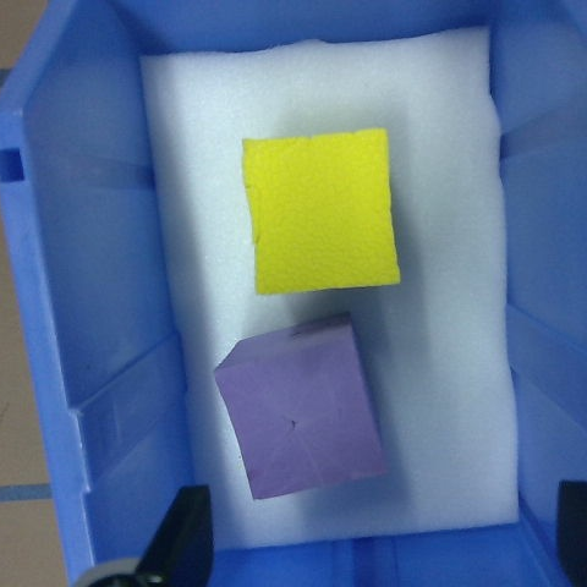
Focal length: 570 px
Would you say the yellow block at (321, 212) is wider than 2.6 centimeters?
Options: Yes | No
Yes
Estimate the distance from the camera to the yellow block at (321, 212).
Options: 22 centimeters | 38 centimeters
22 centimeters
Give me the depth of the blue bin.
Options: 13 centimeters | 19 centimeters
19 centimeters
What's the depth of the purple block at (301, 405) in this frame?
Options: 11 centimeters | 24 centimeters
24 centimeters
